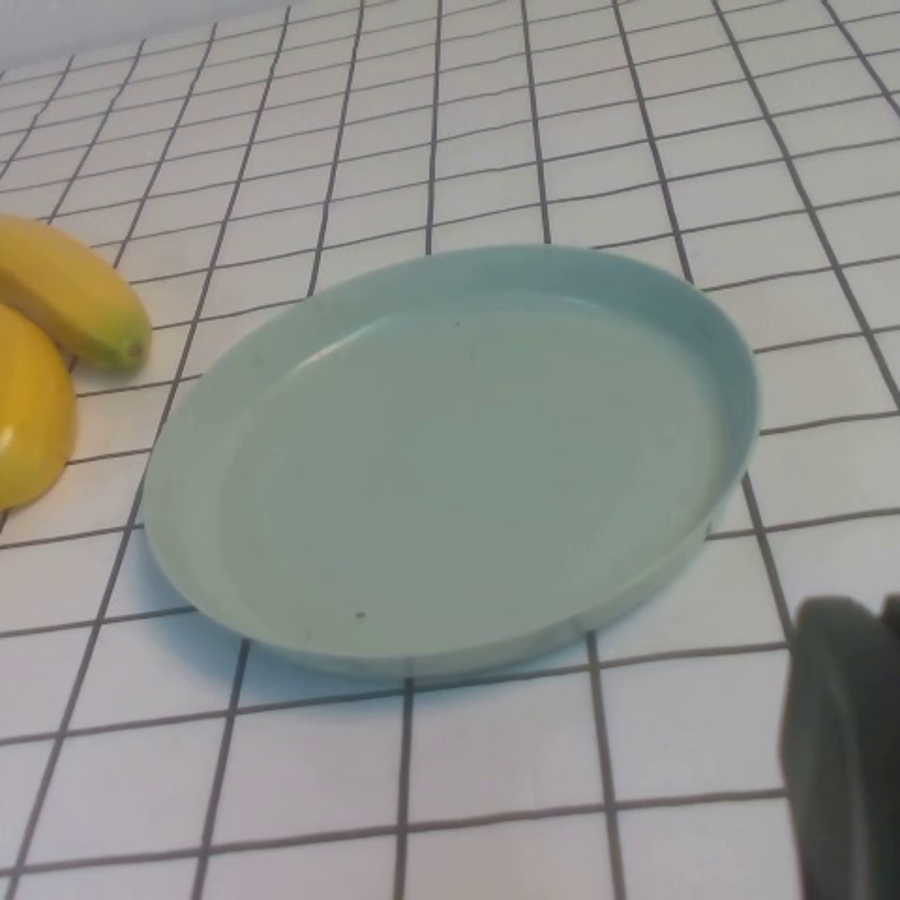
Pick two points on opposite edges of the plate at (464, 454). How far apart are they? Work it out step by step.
Real size: about 18.0 cm
Edges: (148, 540), (756, 388)
Size in the image = sqrt((756 - 148)^2 + (540 - 388)^2) = 627 px
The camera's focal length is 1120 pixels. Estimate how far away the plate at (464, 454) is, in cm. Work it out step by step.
Distance = focal length * real size / size in the image = 1120 * 18.0 / 627 = 32.2 cm
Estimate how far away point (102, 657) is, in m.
0.32
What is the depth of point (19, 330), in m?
0.40
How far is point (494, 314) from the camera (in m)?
0.40
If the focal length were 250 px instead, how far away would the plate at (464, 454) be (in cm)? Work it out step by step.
Distance = focal length * real size / size in the image = 250 * 18.0 / 627 = 7.2 cm
